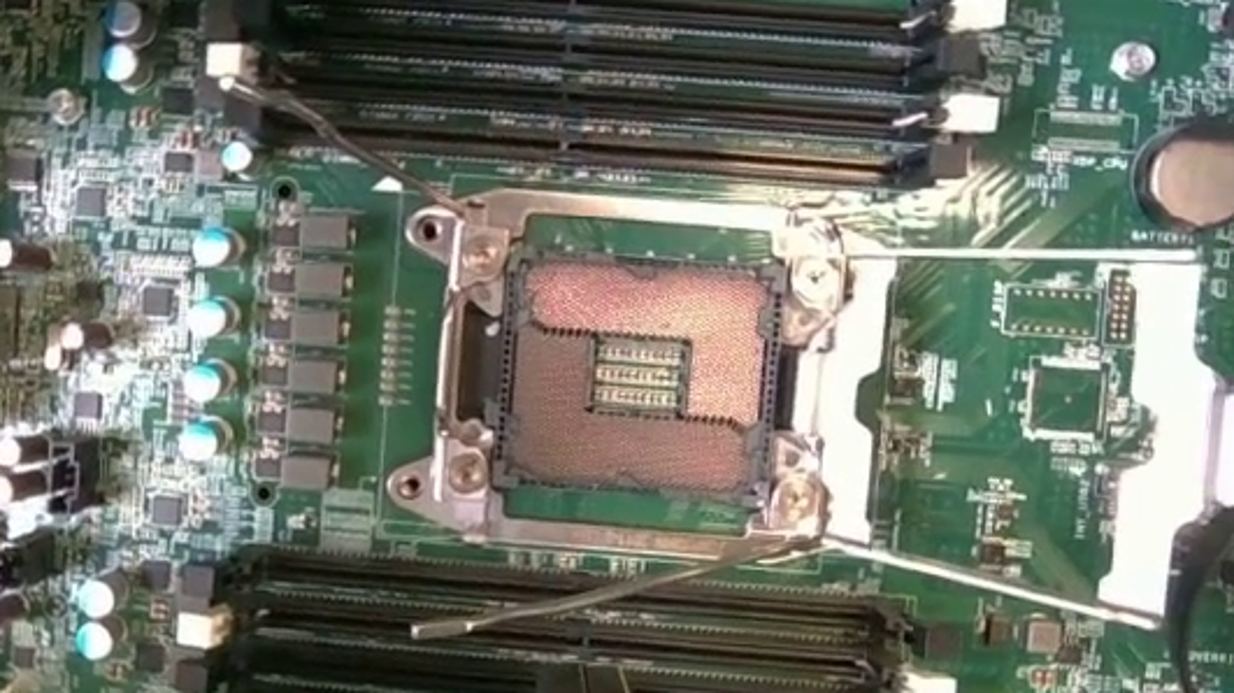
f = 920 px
**How wide is the bare processor socket, so I know how far to open the claw?
1) 3.5 centimetres 2) 5.7 centimetres 3) 15.2 centimetres 4) 9.4 centimetres**
2)

